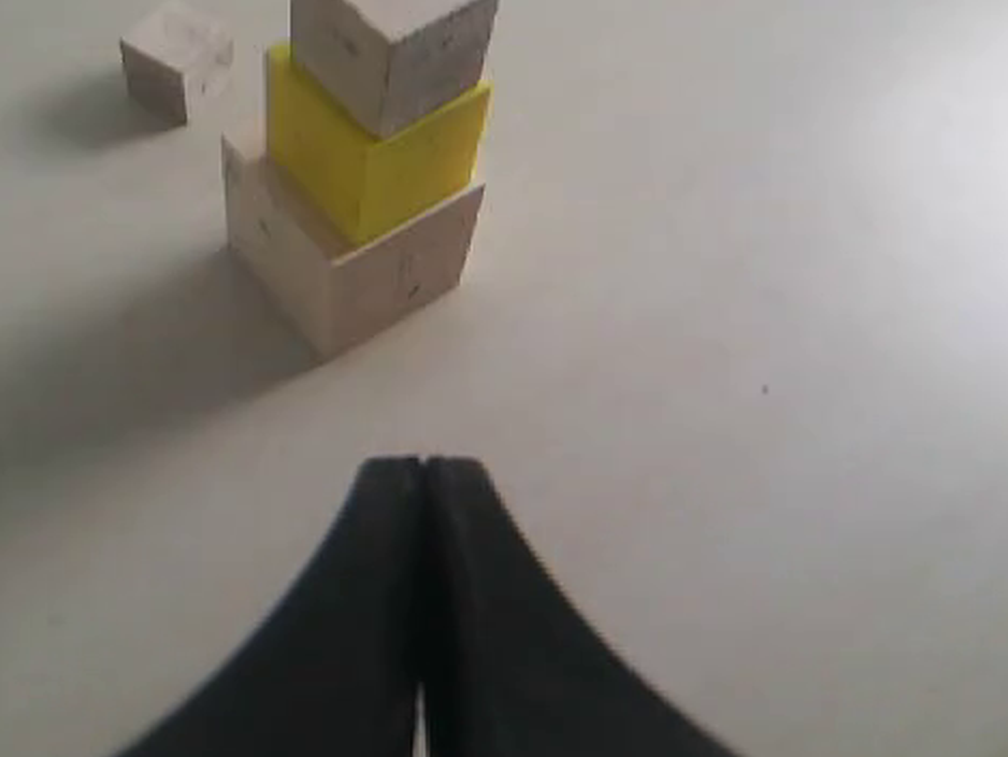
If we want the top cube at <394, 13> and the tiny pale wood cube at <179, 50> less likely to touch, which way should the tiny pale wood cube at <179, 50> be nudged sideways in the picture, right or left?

left

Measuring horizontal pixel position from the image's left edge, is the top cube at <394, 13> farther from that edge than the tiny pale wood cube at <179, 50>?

yes

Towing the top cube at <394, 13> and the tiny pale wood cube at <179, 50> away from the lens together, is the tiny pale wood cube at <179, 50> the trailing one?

no

